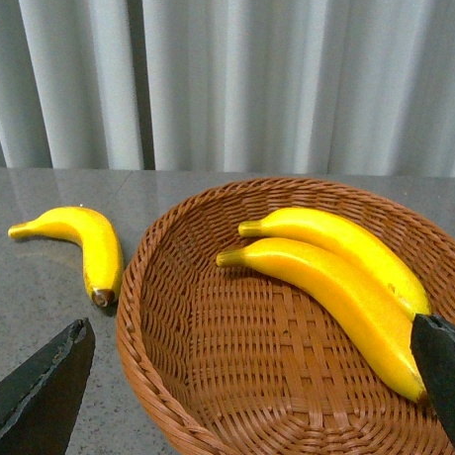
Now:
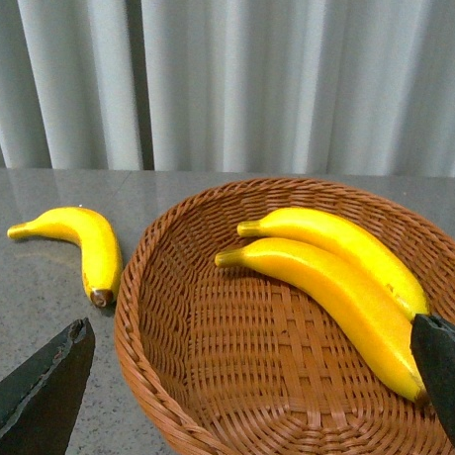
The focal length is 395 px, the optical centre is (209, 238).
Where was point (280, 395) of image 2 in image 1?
[282, 395]
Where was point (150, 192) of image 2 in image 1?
[151, 192]
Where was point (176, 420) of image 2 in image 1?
[178, 421]
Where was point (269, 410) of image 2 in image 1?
[271, 411]
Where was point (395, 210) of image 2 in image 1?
[396, 210]
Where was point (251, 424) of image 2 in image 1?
[253, 425]
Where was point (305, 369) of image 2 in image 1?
[306, 369]
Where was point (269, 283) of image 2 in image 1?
[270, 283]
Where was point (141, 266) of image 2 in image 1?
[143, 266]
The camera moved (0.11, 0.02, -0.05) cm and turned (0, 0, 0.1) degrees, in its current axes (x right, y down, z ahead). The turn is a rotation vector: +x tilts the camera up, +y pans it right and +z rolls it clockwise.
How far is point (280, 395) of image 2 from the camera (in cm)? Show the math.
Same point in image 1: (282, 395)
Lens distortion: small
With the camera's turn undone = (282, 395) rotated by (0, 0, -0.1) degrees = (282, 395)
Shift in x = 282 - 280 = 2 px, too small to triangulate
Depth by eye ≈ 25.7 cm
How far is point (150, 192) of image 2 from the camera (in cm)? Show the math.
Same point in image 1: (151, 192)
Lens distortion: small
With the camera's turn undone = (151, 192) rotated by (0, 0, -0.1) degrees = (151, 192)
Shift in x = 151 - 150 = 1 px, too small to triangulate
Depth by eye ≈ 57.0 cm
